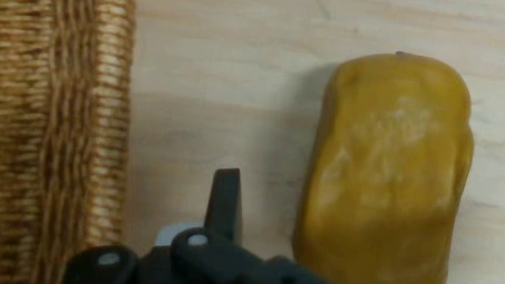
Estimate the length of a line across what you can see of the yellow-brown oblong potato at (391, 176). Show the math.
Real size ≈ 4.8 cm
Opposite edges: (311, 159), (462, 192)
Apparent size = √((462 − 311)² + (192 − 159)²) = 155 px
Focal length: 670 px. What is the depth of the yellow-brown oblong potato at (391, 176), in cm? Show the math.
Distance = focal length × real size ÷ apparent size = 670 × 4.8 ÷ 155 = 20.7 cm
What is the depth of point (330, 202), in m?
0.210
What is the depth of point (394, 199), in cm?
20.9
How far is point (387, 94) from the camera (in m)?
0.216
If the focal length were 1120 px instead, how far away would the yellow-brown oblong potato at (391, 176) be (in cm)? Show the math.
Distance = focal length × real size ÷ apparent size = 1120 × 4.8 ÷ 155 = 34.7 cm
